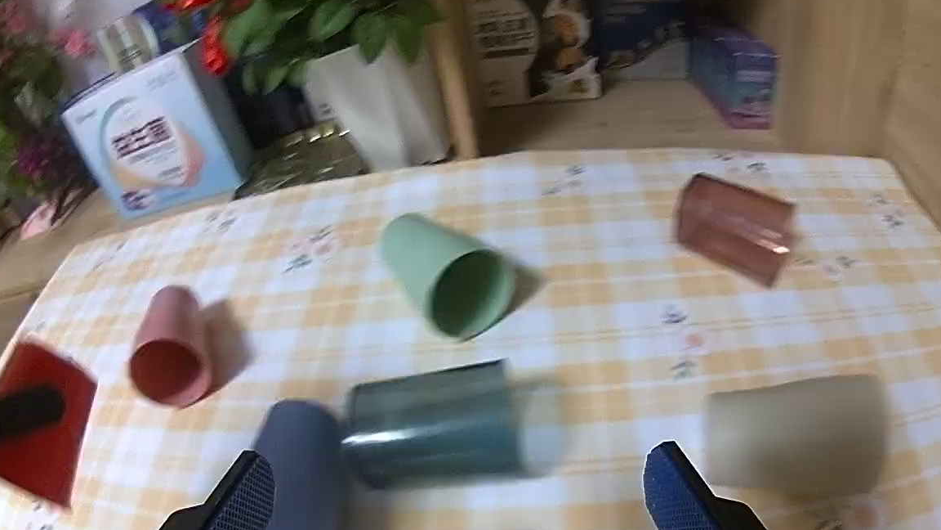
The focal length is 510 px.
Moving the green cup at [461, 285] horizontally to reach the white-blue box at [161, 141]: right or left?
left
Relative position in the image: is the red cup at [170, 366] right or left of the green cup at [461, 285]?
left
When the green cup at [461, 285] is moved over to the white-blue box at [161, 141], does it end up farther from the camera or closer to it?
farther
